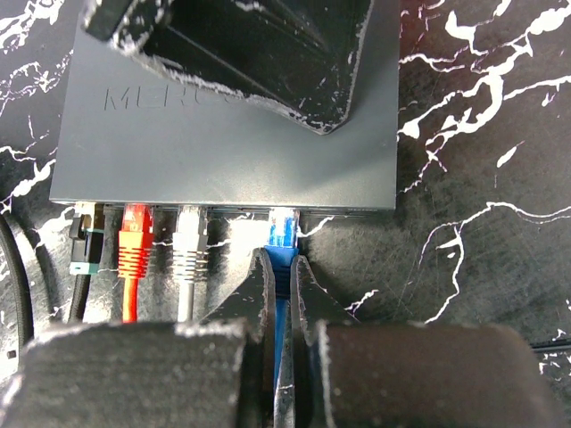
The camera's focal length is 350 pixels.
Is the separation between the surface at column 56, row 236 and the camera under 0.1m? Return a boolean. false
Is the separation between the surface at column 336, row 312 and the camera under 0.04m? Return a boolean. false
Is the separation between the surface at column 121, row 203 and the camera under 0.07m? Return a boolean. false
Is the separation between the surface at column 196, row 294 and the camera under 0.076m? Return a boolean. false
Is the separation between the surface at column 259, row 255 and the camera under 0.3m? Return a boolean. true
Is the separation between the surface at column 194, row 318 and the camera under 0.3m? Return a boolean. true
